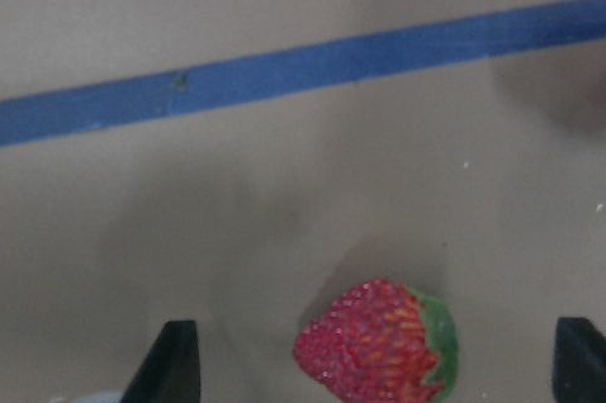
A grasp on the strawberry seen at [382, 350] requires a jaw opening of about three centimetres.
